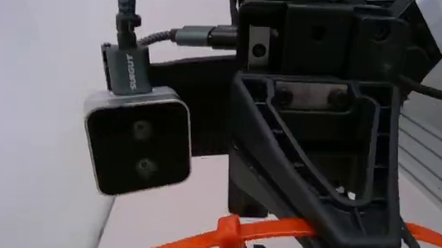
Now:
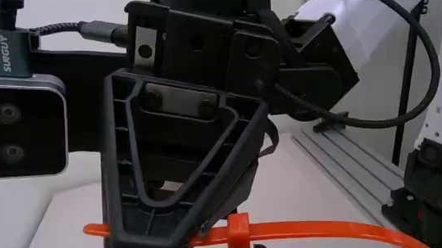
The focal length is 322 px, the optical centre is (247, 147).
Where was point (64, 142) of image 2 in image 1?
moved
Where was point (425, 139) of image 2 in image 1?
out of view
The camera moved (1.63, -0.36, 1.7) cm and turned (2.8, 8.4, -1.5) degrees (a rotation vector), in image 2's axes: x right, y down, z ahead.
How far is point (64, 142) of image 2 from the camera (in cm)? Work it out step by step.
Same point in image 1: it moved, so can't triangulate
Depth ≈ 14.6 cm
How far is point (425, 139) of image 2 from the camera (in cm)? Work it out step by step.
Same point in image 1: out of view, so can't triangulate
Depth ≈ 40.6 cm
